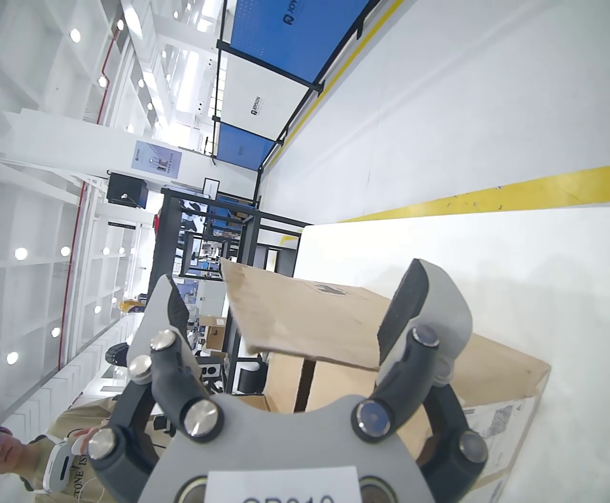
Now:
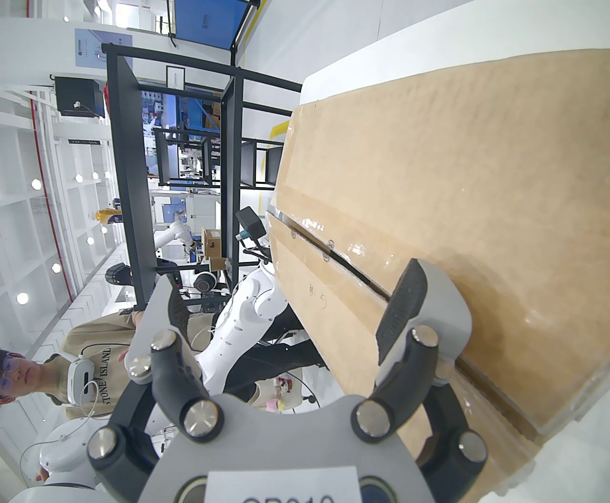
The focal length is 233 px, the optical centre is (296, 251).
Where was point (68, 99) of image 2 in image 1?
[117, 191]
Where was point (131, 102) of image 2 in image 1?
[175, 218]
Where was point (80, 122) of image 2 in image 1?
[122, 207]
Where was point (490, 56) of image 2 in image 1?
[416, 250]
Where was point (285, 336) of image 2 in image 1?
hidden
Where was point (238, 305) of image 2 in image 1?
hidden
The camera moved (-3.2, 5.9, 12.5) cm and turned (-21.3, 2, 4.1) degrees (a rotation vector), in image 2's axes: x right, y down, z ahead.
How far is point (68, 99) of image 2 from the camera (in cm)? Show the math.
In image 1: (117, 191)
Lens distortion: too large to triangulate
Depth ≈ 299.8 cm
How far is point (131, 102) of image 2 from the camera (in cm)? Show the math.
In image 1: (175, 218)
Lens distortion: too large to triangulate
Depth ≈ 72.4 cm
